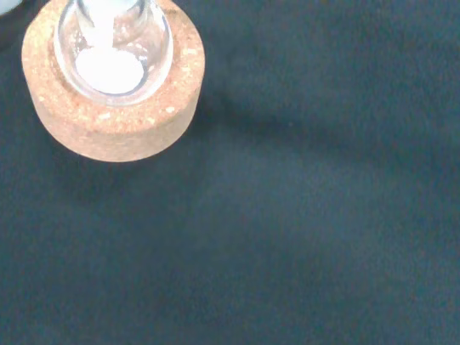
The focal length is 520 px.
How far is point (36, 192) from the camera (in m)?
0.226
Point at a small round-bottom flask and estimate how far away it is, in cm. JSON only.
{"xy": [113, 44], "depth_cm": 20.3}
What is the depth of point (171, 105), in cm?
21.6
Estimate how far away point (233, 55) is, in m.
0.264
